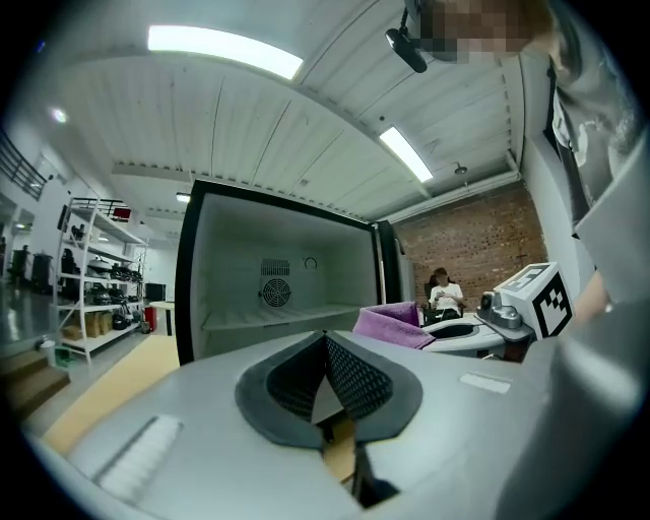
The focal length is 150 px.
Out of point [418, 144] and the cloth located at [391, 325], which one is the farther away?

Point [418, 144]

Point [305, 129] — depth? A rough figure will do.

Approximately 151 cm

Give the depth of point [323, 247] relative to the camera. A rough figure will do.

Approximately 50 cm

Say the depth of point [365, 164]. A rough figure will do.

Approximately 213 cm

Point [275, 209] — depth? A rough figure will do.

Approximately 25 cm

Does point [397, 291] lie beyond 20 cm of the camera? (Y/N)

Y

